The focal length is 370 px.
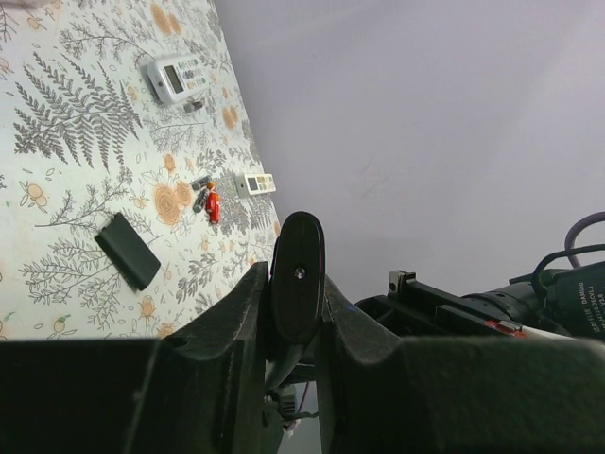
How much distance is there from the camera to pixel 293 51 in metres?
0.73

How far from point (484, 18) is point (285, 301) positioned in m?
0.76

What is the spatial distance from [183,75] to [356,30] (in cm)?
40.1

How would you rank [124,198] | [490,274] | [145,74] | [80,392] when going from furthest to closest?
1. [490,274]
2. [145,74]
3. [124,198]
4. [80,392]

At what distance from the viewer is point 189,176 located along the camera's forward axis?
45.9cm

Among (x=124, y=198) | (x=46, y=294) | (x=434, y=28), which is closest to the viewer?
(x=46, y=294)

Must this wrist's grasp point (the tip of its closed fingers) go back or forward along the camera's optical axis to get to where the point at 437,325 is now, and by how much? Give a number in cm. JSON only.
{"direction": "forward", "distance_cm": 6.8}

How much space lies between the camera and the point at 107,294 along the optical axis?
292mm

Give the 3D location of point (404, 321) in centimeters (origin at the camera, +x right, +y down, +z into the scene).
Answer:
(6.8, 5.7, 23.2)

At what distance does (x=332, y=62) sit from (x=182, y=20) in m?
0.30

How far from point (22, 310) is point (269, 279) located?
7.66 inches

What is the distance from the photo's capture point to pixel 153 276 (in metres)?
0.33

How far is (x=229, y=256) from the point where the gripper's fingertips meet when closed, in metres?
0.38

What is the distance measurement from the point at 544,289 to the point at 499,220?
0.52 meters

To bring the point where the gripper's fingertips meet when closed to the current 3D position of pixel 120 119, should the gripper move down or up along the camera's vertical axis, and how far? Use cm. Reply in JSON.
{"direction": "up", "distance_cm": 12.5}

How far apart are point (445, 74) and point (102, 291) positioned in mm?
679

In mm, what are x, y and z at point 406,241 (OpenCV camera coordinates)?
(234, 23, 776)

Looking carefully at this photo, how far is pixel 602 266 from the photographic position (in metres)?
0.23

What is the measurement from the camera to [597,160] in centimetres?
66.5

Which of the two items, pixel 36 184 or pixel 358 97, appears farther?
pixel 358 97

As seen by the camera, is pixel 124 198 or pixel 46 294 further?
pixel 124 198

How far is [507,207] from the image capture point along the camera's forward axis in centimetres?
72.0

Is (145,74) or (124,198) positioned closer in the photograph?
(124,198)

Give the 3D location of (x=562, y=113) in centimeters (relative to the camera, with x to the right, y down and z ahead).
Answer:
(48.2, -21.1, 65.8)

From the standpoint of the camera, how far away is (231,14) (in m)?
0.74

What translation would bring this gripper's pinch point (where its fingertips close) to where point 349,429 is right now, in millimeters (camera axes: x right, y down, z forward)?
(10, 12, -93)

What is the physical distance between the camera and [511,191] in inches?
27.95
